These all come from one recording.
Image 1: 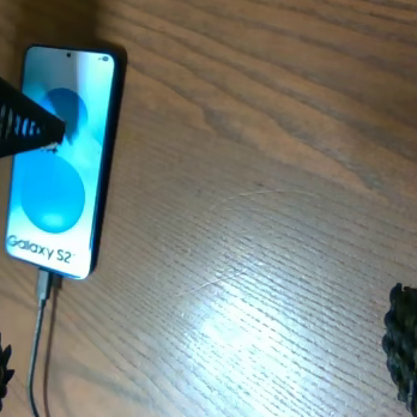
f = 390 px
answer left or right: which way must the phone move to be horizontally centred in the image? right
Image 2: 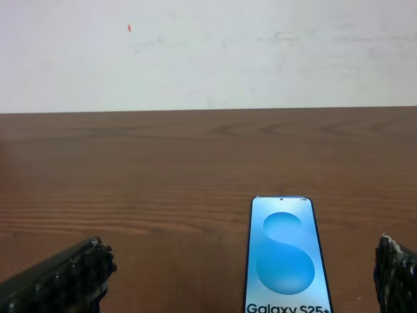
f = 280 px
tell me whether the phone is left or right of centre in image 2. right
